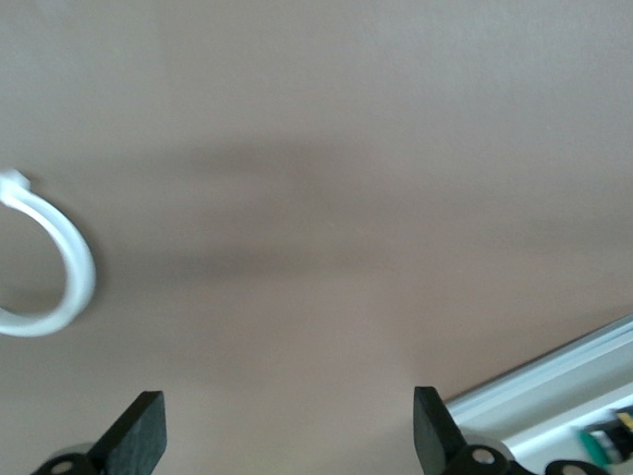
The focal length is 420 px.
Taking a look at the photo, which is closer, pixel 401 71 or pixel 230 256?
pixel 401 71

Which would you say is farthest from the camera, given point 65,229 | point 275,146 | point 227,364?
point 227,364

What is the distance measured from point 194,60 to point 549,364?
18.41 inches

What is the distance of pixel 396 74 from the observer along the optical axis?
14.62 inches

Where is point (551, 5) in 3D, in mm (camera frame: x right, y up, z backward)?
(195, 192, -346)

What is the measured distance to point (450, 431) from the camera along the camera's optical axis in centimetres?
11.7

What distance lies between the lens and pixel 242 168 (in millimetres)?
408

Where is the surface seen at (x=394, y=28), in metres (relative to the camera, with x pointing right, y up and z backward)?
(0.067, 0.178, -0.359)

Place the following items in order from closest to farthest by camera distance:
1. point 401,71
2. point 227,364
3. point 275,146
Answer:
point 401,71
point 275,146
point 227,364

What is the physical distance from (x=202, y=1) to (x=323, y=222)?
0.224 metres

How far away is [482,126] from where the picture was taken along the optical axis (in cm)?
38.3

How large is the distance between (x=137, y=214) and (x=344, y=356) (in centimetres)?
27.1

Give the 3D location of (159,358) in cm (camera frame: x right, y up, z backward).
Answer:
(-18.3, -14.2, -49.2)

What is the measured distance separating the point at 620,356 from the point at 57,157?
23.44 inches

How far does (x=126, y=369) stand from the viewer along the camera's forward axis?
0.500 metres

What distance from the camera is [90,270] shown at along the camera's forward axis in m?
0.449

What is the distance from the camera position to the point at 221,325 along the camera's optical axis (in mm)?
471

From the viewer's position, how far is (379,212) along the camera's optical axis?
0.416 m

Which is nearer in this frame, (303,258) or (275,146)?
(275,146)

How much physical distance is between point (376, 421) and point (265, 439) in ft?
0.464

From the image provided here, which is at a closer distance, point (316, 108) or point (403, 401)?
point (316, 108)

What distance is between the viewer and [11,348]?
19.61 inches

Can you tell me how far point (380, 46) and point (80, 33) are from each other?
10.48 inches
